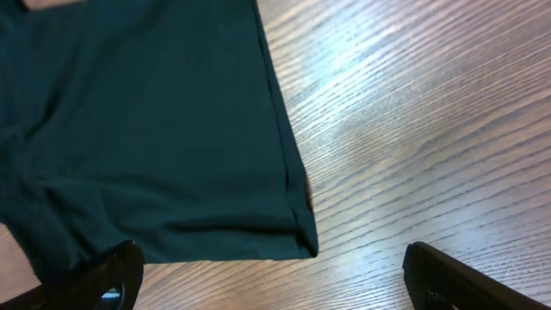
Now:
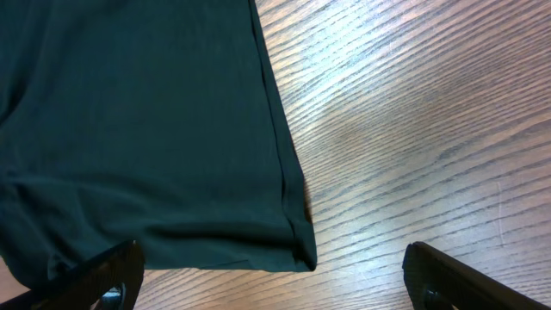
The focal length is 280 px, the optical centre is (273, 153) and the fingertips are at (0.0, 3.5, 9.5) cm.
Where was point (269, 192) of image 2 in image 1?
[273, 185]
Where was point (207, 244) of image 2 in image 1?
[218, 236]
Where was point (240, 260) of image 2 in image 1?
[249, 250]
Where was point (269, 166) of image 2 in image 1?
[273, 161]
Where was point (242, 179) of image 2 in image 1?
[250, 174]
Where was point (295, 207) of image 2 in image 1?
[298, 197]
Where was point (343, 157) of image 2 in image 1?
[339, 151]
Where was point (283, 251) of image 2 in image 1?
[287, 238]
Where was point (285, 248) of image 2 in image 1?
[289, 235]
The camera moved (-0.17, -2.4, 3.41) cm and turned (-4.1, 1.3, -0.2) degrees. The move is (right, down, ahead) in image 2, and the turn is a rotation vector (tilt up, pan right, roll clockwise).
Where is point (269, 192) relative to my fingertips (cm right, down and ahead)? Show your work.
In image 1: (273, 185)
Lens distortion: small
Corrected for the turn = (273, 185) rotated by (4.1, -1.3, 0.2) degrees = (267, 165)
Disparity in y = 165 - 192 = -27 px
Pixels from centre = 165 - 153 = 12 px
Depth = (focal length * move down - pixels from centre * move ahead) / disparity = (280 * (-2.4) - 12 * 3.41) / (-27) = (-672 - 40.92) / (-27) = -712.92 / (-27) = 26.4 cm
Right of the camera = (x - centre x) * depth / focal length = (269 - 273) * 26.4 / 280 = -0.4 cm
Down from the camera = (y - centre y) * depth / focal length = (192 - 153) * 26.4 / 280 = 3.7 cm
From the fingertips = (right, down, depth) - fingertips = (-0.4, 3.7, 26.4) - (0.0, 3.5, 9.5) = (-0.4, 0.2, 16.9) cm
Between the fingers? no
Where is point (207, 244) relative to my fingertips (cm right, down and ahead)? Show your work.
In image 1: (218, 236)
Lens distortion: small
Corrected for the turn = (218, 236) rotated by (4.1, -1.3, 0.2) degrees = (212, 215)
Disparity in y = 215 - 244 = -29 px
Pixels from centre = 215 - 153 = 62 px
Depth = (focal length * move down - pixels from centre * move ahead) / disparity = (280 * (-2.4) - 62 * 3.41) / (-29) = (-672 - 211.42) / (-29) = -883.42 / (-29) = 30.5 cm
Right of the camera = (x - centre x) * depth / focal length = (207 - 273) * 30.5 / 280 = -7.2 cm
Down from the camera = (y - centre y) * depth / focal length = (244 - 153) * 30.5 / 280 = 9.9 cm
From the fingertips = (right, down, depth) - fingertips = (-7.2, 9.9, 30.5) - (0.0, 3.5, 9.5) = (-7.2, 6.4, 21.0) cm
Between the fingers? no
